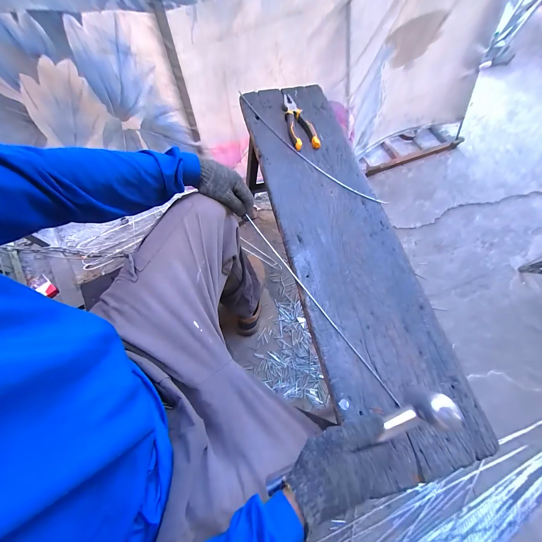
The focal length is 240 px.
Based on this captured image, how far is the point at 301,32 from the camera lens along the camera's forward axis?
760mm

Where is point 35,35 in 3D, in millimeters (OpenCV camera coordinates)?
(-524, -523, 524)

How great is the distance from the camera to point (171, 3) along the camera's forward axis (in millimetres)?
550

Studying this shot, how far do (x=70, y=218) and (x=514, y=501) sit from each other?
1294 mm

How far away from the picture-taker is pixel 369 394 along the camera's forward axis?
0.409 meters

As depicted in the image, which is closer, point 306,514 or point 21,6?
point 306,514

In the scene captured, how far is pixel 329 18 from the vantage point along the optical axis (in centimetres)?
74.2

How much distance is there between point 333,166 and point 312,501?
0.634 meters

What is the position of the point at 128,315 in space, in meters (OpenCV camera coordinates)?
(-0.239, 0.076, 0.397)

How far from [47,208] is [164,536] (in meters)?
0.451

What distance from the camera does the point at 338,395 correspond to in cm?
40.8

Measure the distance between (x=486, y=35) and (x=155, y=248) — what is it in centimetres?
147.2

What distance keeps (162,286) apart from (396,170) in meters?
1.165

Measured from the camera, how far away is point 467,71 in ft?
3.310

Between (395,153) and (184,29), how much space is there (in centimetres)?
103.9

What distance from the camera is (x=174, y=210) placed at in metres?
0.437

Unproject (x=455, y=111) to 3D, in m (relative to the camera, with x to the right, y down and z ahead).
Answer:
(0.875, -0.752, 1.114)

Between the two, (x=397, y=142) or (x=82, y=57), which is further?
(x=397, y=142)

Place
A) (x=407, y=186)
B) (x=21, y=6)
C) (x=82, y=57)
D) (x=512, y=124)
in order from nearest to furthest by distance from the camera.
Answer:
(x=21, y=6), (x=82, y=57), (x=407, y=186), (x=512, y=124)

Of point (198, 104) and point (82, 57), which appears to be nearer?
point (82, 57)

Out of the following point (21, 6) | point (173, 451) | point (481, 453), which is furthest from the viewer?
point (21, 6)

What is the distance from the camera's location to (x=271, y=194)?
1.815 feet

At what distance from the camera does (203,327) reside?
42.5cm
